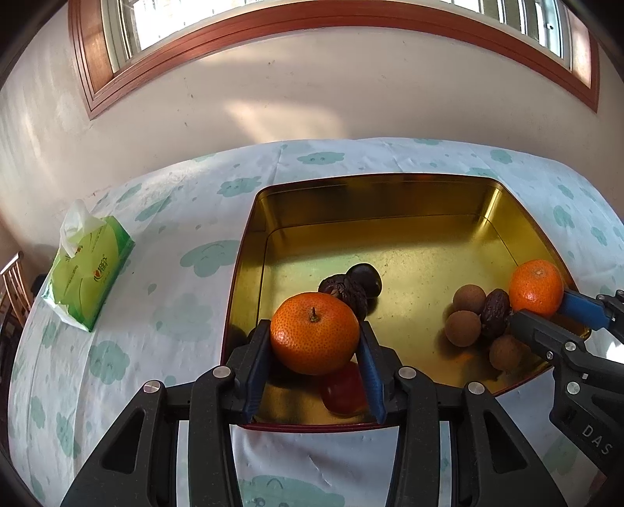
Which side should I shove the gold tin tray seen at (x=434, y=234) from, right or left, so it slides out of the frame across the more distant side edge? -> Right.
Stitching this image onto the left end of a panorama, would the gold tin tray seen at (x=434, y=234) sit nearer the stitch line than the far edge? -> Yes.
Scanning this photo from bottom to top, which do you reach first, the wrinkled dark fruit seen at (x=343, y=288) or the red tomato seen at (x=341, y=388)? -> The red tomato.
